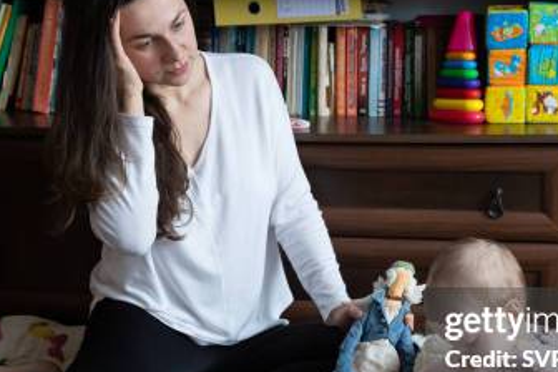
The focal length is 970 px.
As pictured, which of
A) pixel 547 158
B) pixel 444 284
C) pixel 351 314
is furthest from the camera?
pixel 547 158

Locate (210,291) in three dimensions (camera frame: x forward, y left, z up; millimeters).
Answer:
(1596, 112, -173)

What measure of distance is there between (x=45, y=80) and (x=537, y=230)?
3.74ft

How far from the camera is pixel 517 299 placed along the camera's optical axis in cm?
121

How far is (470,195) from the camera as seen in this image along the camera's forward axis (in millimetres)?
1957

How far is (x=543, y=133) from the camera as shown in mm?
1915

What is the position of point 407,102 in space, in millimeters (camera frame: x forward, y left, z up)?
(2232, -296, 193)

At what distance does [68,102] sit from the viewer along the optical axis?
1543 mm

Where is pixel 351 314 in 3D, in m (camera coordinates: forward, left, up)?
(1.53, -0.11, -0.20)

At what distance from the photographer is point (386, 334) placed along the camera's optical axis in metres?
1.45

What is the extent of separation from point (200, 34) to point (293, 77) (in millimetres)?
233

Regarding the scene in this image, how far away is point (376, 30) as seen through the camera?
220cm

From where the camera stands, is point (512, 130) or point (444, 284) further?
point (512, 130)

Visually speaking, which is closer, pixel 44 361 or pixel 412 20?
pixel 44 361

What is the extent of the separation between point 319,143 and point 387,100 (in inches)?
12.3

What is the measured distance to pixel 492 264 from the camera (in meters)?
1.22

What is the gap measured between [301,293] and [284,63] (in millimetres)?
533

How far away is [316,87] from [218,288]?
2.47ft

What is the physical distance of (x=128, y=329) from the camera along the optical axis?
1.54m

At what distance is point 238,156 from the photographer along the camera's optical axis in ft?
5.32

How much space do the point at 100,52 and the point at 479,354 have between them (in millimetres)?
736

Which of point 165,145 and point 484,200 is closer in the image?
point 165,145

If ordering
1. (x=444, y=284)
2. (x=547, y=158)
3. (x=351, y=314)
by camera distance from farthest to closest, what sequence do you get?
(x=547, y=158), (x=351, y=314), (x=444, y=284)
